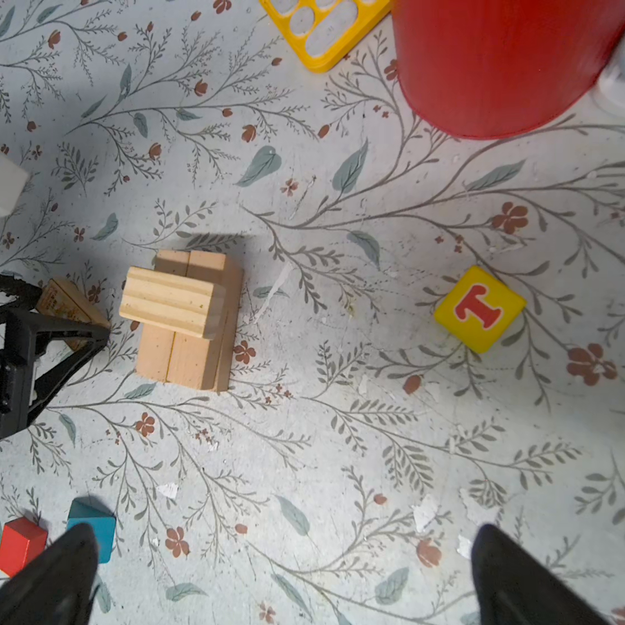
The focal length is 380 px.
how much sideways and how much vertical for the gripper to target the yellow cube located at [482, 305]
Use centimeters.
9.4 right / 1.7 up
Relative to my gripper, is the yellow calculator located at [321, 26] on the left or the right?
right
Right or left: which way to slide the gripper toward the red cube located at [21, 535]?
left
